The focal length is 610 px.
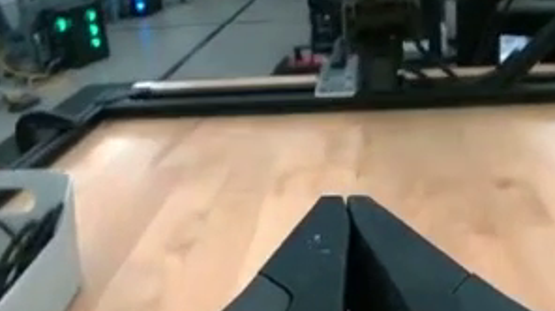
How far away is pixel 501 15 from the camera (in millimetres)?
989

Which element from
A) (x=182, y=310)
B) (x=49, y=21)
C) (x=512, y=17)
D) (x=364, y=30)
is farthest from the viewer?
(x=49, y=21)

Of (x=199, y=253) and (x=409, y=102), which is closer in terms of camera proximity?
(x=199, y=253)

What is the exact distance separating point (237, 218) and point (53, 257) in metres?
0.168

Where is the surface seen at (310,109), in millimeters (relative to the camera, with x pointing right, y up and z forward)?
(41, 58, 760)

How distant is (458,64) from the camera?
3.390 ft

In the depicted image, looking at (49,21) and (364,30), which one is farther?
(49,21)

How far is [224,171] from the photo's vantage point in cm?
61.6

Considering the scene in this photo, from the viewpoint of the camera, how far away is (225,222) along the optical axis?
51.8cm

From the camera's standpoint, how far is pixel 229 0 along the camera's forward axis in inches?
221.87

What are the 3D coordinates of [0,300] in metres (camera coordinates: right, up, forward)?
(-0.151, -0.079, 0.337)

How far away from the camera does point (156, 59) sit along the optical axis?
4.339 m

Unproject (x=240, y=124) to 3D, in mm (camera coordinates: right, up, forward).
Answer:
(-44, 38, 746)

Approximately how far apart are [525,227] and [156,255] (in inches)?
11.23

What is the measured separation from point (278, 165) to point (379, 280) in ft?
1.769

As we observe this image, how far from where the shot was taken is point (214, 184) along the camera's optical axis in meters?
0.589

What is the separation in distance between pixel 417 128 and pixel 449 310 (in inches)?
24.79

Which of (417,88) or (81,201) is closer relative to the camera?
(81,201)

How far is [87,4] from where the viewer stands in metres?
4.583

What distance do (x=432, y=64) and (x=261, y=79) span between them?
240 mm

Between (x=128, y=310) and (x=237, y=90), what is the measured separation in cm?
45.6

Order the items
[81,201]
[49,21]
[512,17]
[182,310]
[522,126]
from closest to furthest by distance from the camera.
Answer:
[182,310] → [81,201] → [522,126] → [512,17] → [49,21]

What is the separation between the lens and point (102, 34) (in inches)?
186.22
